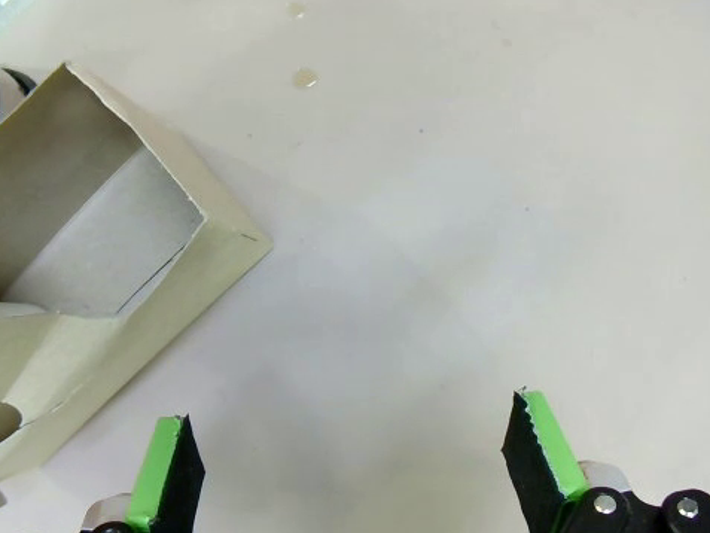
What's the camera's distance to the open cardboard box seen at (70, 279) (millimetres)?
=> Looks like 253 mm.
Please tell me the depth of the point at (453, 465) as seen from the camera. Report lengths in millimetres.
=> 229 mm.
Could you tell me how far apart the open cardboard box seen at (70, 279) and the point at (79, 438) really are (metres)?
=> It's about 0.084 m.
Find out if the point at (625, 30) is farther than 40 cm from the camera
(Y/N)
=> N.
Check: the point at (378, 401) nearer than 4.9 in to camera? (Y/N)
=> N.
